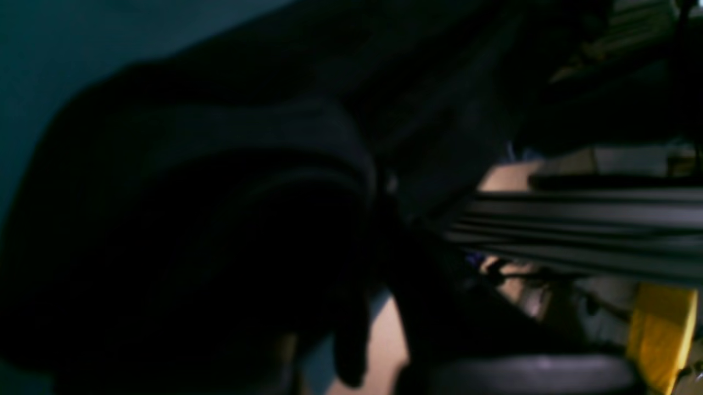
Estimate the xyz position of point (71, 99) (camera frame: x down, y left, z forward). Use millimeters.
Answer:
(-37, 104, 107)

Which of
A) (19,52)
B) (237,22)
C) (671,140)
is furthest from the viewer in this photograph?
(671,140)

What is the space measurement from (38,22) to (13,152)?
0.165ft

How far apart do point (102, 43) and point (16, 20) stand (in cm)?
2.5

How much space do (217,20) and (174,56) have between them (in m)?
0.03

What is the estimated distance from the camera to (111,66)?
0.12 metres

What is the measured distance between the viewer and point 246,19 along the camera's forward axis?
0.14m

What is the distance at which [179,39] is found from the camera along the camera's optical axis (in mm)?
132

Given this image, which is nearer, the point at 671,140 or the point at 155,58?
the point at 155,58

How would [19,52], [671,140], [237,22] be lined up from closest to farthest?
[19,52]
[237,22]
[671,140]

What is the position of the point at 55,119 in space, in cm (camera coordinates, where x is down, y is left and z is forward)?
(-2.9, 10.7, 10.4)

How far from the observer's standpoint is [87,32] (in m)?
0.12

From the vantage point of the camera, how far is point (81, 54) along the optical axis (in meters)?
0.12

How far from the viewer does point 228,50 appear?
0.446 feet

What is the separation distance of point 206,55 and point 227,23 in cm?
2.3

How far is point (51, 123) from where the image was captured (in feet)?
0.34

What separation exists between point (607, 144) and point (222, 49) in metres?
1.00

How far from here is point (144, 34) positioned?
0.415 feet

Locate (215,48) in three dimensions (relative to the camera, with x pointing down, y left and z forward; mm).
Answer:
(-69, 64, 134)

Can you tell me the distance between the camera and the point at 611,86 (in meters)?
0.74

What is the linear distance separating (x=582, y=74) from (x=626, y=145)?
0.748 ft

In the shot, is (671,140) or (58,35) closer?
(58,35)

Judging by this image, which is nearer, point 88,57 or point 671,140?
point 88,57
